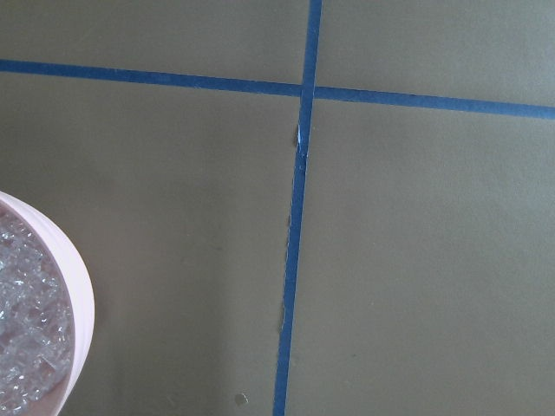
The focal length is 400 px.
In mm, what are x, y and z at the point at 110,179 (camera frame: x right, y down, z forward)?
(-141, -23, 338)

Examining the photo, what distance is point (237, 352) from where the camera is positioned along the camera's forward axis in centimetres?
34.3

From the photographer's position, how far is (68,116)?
0.336 meters

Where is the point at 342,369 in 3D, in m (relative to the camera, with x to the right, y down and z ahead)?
(0.055, 0.140, 0.343)

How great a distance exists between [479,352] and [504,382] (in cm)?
3.4

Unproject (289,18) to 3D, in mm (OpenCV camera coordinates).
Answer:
(9, -157, 334)

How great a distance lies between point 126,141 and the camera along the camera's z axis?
337mm

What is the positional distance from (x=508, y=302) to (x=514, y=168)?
4.48 inches

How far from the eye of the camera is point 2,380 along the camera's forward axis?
0.965 ft

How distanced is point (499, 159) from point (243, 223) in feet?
0.732

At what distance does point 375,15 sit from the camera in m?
0.333

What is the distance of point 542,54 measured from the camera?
1.099 feet

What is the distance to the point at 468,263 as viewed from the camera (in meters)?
0.341

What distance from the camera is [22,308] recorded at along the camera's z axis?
0.297m

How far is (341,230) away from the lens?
0.339 metres

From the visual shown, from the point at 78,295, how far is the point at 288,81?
0.744 ft

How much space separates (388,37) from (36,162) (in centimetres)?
31.2

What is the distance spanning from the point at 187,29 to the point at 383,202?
0.718 ft
